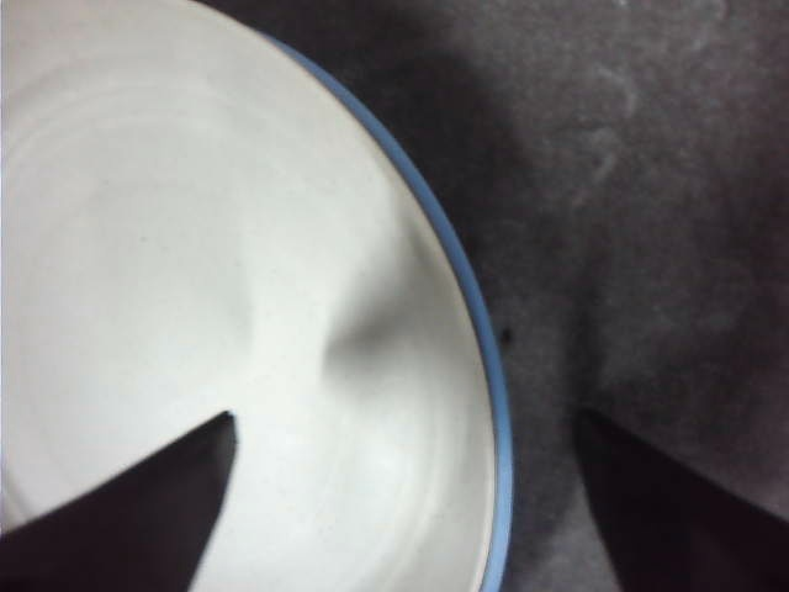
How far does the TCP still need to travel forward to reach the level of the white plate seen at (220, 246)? roughly 4.5cm
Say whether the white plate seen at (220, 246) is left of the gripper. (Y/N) Y
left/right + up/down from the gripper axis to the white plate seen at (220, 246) left 5.2cm, then up 2.9cm
